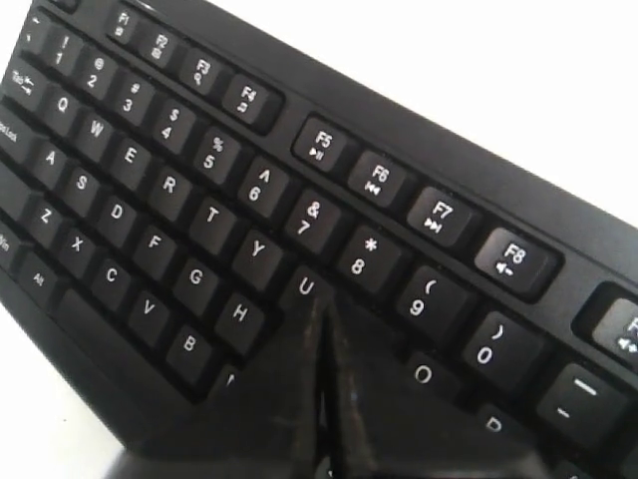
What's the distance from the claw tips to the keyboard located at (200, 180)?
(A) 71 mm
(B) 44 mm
A
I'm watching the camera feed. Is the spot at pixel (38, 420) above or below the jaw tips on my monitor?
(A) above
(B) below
B
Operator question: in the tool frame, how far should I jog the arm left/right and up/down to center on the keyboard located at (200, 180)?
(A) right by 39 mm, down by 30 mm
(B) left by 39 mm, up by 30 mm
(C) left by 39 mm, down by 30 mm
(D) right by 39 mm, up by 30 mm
B
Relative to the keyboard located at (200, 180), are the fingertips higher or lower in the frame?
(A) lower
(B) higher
A
